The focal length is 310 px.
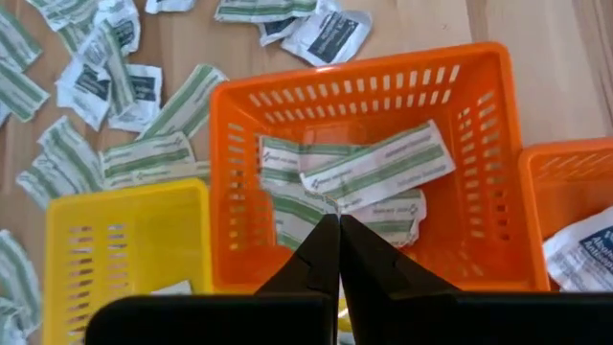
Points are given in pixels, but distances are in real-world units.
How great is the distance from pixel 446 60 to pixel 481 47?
0.051 ft

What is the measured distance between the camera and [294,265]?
0.225 feet

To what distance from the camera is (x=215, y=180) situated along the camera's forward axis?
169 millimetres

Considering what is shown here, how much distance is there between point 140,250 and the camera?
234mm

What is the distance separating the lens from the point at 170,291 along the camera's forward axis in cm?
22.4

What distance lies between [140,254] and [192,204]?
65 mm

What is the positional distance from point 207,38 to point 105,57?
0.096 metres

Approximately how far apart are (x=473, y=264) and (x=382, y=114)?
0.103 meters

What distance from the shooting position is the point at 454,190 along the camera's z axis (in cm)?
18.9

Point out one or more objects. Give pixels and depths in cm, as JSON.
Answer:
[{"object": "green-and-white strip packet", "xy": [378, 174], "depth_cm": 19.3}]

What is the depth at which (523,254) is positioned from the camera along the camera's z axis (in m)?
0.133

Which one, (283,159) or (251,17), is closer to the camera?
(283,159)

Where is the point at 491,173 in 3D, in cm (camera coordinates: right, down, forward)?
(9.0, 0.1, 15.6)

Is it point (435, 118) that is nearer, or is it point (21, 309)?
point (435, 118)

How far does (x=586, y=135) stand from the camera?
17.8 centimetres

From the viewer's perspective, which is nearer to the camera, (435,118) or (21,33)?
(435,118)

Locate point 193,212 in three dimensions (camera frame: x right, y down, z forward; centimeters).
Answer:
(-8.7, 2.9, 22.8)

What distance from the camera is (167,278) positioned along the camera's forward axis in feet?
0.744
